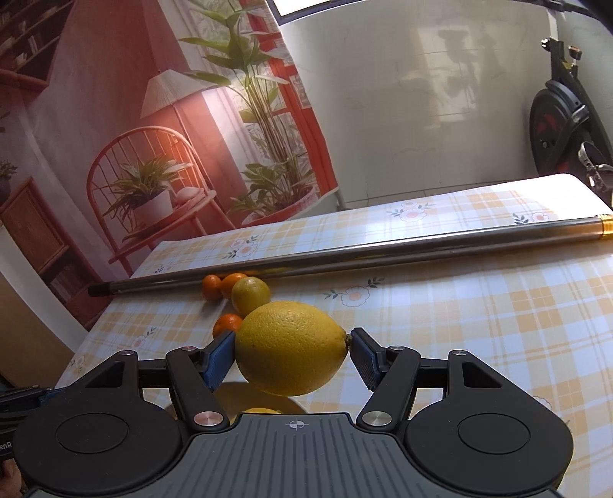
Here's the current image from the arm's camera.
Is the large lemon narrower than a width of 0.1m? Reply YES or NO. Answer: YES
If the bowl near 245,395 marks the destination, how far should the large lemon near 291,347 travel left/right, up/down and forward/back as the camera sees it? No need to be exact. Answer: left: 0.04m / down: 0.08m / forward: 0.11m
